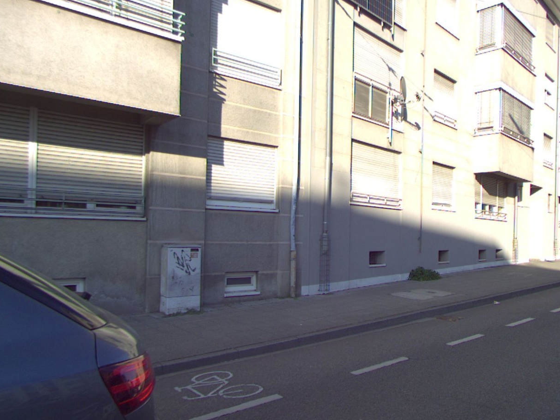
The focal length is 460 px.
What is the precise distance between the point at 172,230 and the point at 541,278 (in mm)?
10921

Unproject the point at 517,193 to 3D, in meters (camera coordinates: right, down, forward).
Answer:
(9.64, -0.65, 18.31)

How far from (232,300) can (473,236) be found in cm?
1017

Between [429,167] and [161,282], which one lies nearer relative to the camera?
[161,282]

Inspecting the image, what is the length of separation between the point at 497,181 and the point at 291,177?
1115 centimetres

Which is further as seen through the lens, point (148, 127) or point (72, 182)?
point (148, 127)

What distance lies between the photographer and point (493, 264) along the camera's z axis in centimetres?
1638

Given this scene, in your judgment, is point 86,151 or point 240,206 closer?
point 86,151

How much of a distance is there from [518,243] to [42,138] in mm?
17404

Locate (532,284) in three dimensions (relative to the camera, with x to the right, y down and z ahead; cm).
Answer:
(659, 187, 1167)

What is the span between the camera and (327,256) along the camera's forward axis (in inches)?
395

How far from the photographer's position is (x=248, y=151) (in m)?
9.06

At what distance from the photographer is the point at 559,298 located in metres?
10.1

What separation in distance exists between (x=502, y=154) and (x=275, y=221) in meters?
9.63

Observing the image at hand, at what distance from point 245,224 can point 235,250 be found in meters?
0.53

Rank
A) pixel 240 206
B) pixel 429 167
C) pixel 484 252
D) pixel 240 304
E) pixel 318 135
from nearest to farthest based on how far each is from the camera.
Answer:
pixel 240 304 → pixel 240 206 → pixel 318 135 → pixel 429 167 → pixel 484 252

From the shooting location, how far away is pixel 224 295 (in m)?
8.57

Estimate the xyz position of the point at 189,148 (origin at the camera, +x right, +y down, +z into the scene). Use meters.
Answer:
(-1.59, -1.05, 8.20)

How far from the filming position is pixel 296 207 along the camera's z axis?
9481mm

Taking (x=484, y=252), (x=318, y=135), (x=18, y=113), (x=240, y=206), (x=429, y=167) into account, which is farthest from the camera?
(x=484, y=252)

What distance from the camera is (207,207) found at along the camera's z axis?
8430 millimetres

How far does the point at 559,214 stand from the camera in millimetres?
22217

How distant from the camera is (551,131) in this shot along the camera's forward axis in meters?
21.6
